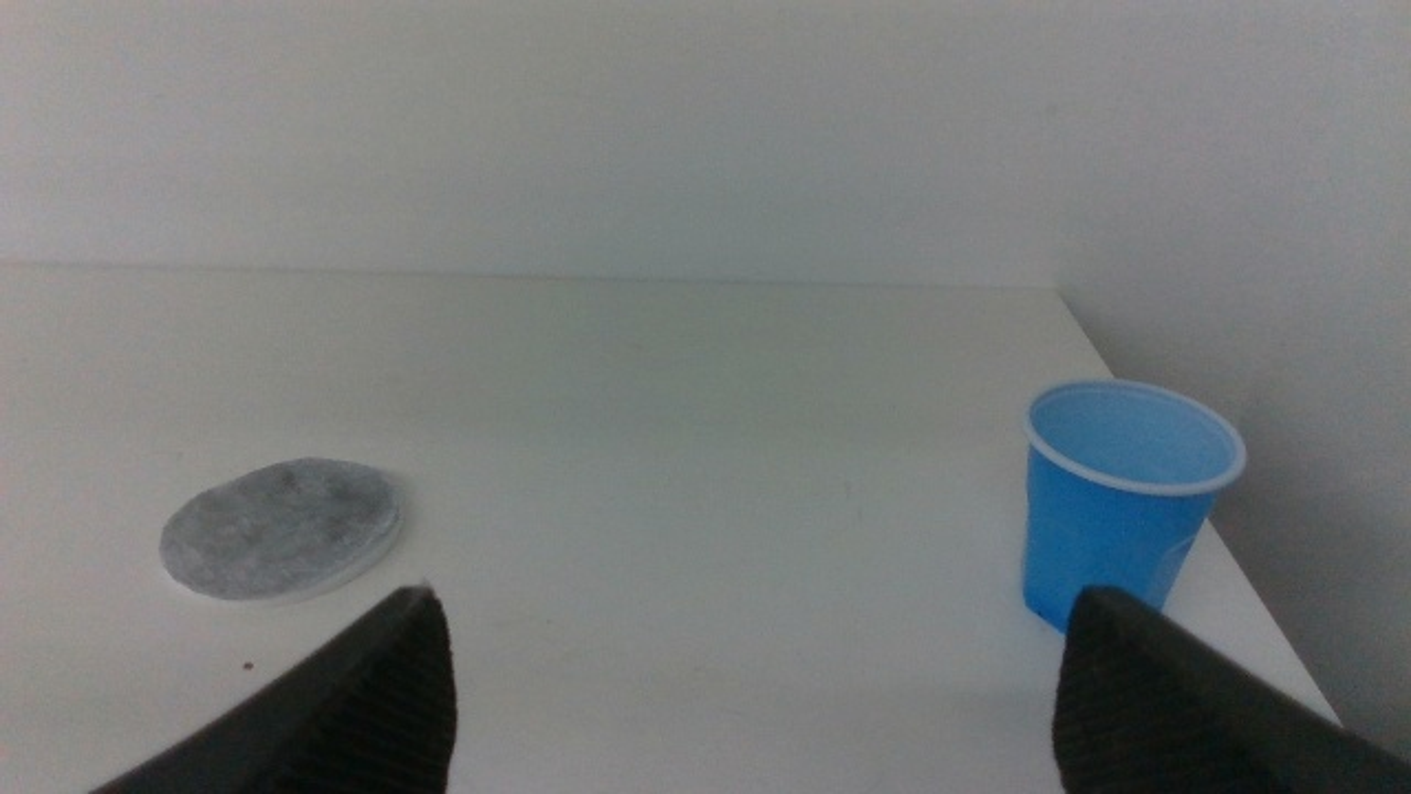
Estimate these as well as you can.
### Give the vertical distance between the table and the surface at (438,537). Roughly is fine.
It's 0 cm up.

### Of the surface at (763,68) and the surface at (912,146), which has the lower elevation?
It's the surface at (912,146).

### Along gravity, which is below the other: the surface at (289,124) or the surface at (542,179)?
The surface at (542,179) is lower.

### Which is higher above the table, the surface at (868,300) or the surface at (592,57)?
It's the surface at (592,57).

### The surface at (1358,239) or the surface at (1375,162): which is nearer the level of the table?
The surface at (1358,239) is lower.

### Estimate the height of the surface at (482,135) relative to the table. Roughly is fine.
It's 9 cm up.

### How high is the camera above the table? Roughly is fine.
The camera is at 25 cm.

